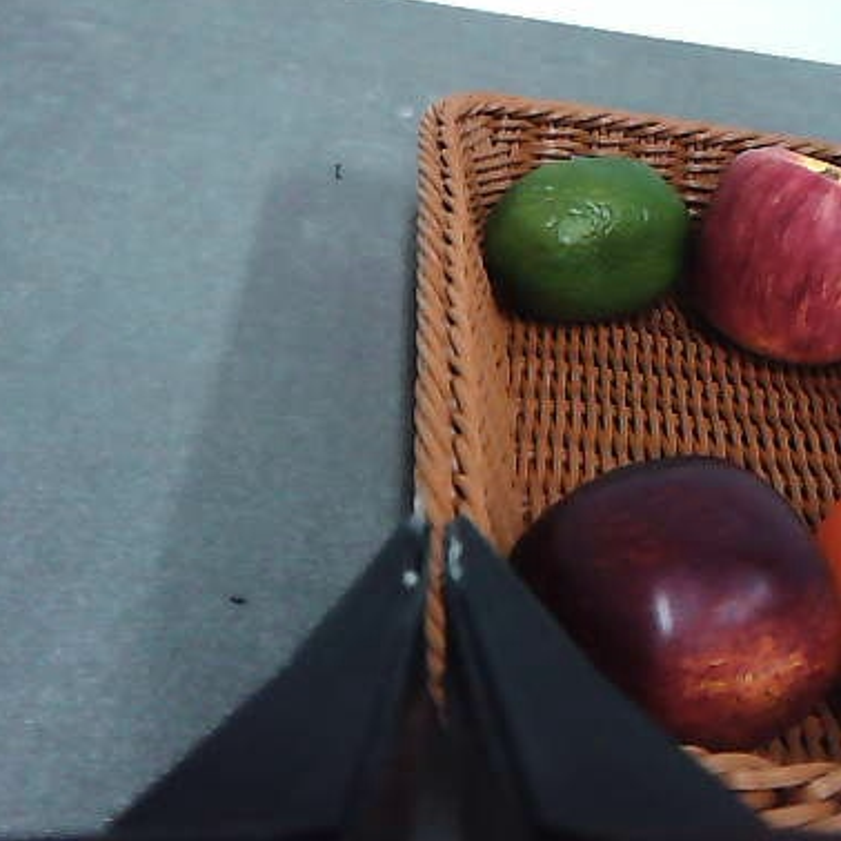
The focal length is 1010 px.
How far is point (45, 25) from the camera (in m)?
0.558
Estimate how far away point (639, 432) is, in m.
0.320
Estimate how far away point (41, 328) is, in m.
0.335
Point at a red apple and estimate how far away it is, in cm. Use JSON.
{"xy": [804, 259], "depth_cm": 32.8}
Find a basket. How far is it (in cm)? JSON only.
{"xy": [532, 408], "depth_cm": 32.2}
